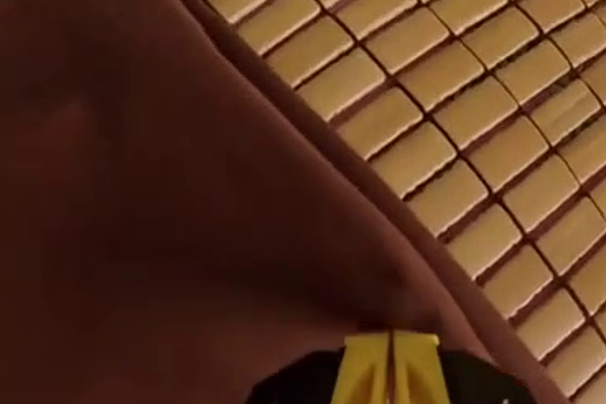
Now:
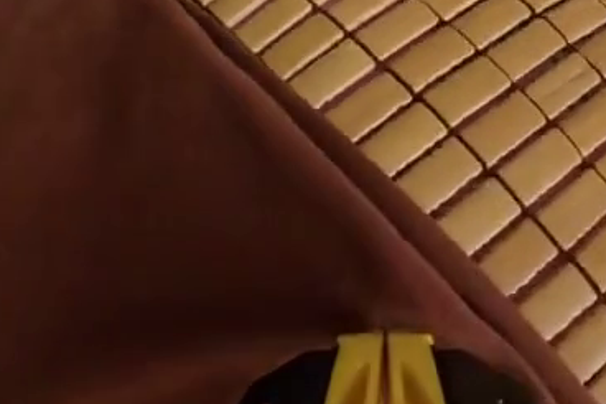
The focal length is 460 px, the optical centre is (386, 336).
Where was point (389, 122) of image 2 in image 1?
[399, 140]
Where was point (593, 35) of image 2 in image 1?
[596, 60]
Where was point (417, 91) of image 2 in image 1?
[427, 110]
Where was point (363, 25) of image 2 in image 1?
[372, 34]
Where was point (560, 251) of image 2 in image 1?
[555, 277]
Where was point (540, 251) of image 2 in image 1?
[538, 276]
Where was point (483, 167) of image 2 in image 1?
[488, 192]
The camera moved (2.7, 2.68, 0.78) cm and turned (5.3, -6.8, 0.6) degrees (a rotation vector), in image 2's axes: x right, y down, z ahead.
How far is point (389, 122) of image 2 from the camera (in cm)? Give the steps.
Same point in image 1: (399, 140)
Lens distortion: too large to triangulate
Estimated depth ≈ 19.5 cm
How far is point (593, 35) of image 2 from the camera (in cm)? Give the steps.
Same point in image 1: (596, 60)
Lens distortion: too large to triangulate
Estimated depth ≈ 19.5 cm
